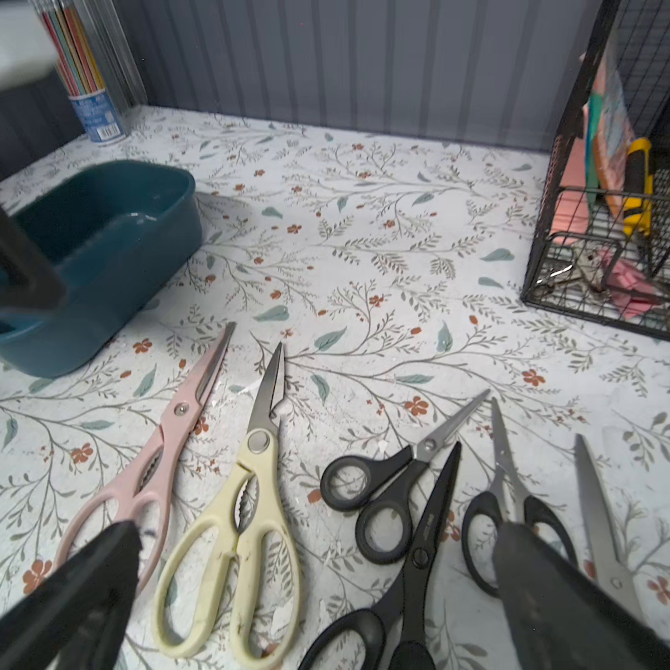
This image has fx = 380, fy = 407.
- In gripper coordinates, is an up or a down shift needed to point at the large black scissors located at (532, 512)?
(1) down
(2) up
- 1
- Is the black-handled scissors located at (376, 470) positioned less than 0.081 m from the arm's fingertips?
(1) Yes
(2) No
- 2
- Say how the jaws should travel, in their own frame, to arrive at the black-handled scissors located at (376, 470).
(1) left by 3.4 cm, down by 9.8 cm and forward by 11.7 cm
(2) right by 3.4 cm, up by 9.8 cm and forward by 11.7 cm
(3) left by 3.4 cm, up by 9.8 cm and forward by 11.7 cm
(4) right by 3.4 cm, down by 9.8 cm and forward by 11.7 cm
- 4
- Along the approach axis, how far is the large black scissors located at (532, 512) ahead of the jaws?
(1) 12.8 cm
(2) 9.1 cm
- 2
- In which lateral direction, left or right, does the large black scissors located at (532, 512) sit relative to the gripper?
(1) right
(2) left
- 1
